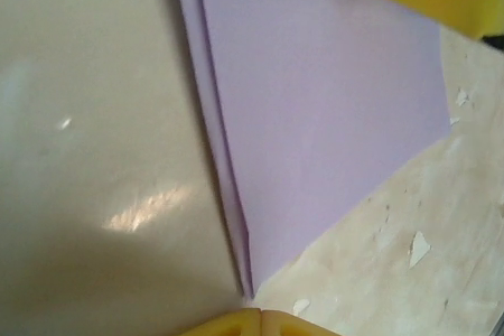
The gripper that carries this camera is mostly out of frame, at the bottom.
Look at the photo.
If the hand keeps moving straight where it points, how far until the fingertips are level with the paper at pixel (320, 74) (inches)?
Around 1.2 inches forward.
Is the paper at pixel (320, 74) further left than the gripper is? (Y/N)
N
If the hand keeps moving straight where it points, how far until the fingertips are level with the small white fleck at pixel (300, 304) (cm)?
The small white fleck at pixel (300, 304) is 1.5 centimeters ahead.
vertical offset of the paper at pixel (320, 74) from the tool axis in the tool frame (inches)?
The gripper's vertical error to the paper at pixel (320, 74), expressed in its own frame, is 1.9 inches up.
